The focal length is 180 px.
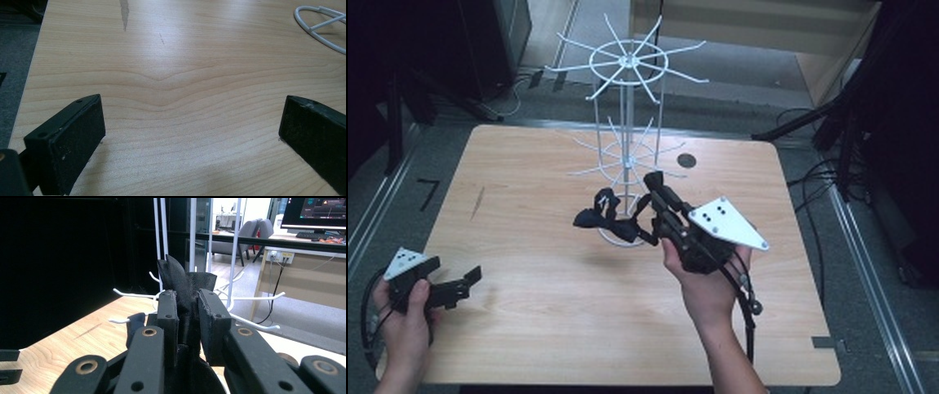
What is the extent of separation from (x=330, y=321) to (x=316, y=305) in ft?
1.011

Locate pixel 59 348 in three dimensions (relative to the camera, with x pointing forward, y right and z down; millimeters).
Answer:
(433, -277, 130)

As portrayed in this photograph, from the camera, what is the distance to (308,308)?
71.32 inches

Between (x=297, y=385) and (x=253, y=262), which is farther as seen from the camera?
(x=253, y=262)

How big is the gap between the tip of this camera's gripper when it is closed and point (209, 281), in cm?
2.6

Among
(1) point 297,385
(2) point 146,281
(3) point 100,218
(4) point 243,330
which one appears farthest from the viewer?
(2) point 146,281

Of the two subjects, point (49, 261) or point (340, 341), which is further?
point (340, 341)

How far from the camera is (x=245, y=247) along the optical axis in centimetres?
330.5

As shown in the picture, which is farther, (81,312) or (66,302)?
(81,312)

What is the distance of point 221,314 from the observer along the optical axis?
2.98 inches

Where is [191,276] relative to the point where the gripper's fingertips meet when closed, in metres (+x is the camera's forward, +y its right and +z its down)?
(0.010, 0.004, -0.020)

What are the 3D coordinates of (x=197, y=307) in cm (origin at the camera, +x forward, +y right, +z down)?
(10.1, 1.4, 0.6)

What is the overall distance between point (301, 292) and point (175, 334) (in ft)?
5.035

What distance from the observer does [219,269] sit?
296.5cm

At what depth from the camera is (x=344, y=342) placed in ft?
4.460

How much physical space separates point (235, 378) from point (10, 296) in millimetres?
1225

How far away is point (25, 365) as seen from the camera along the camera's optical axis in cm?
38.8

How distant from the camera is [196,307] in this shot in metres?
0.101

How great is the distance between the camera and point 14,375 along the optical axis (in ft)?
0.977

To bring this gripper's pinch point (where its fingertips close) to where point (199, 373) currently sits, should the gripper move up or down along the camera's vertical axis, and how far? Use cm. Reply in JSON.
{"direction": "down", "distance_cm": 3.0}

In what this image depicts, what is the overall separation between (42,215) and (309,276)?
1.702 metres

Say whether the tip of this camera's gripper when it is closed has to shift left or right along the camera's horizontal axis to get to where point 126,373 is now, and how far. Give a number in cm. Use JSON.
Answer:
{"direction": "left", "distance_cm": 2.2}

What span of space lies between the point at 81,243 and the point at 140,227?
462 mm

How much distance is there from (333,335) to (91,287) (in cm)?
195.2

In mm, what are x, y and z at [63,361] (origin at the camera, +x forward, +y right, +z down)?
(396, -246, 148)

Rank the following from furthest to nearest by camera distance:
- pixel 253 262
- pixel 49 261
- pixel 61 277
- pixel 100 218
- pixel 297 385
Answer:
1. pixel 253 262
2. pixel 100 218
3. pixel 61 277
4. pixel 49 261
5. pixel 297 385

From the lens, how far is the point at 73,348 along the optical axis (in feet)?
1.418
